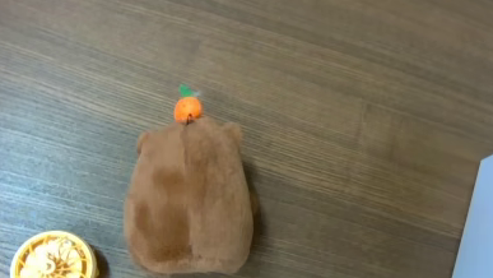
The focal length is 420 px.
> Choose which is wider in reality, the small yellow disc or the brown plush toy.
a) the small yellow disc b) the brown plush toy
b
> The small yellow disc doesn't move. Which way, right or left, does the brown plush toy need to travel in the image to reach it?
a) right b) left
b
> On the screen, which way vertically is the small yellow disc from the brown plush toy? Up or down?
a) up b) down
b
